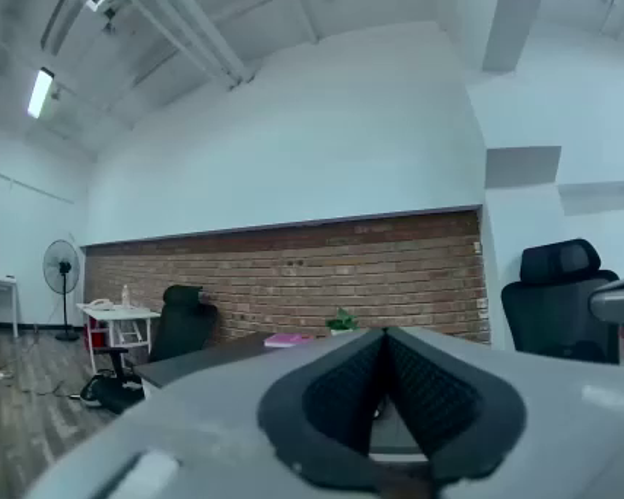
The distance between the lens and the surface at (327, 19) is 1.247 metres.
The distance between the lens and the surface at (381, 40) is 1.140 metres.
The distance between the lens and the surface at (321, 76) is 1.323 metres.
The distance between the lens and the surface at (567, 280) is 0.475 metres.
The distance between the lens and the surface at (252, 85) is 1.645 metres.
The distance between the lens and the surface at (391, 184) is 1.030 metres.
Relative to the camera, the surface at (325, 216) sits at a depth of 1.186 metres.
The vector from the surface at (321, 76) to the surface at (391, 184) has a length of 1.037 metres.
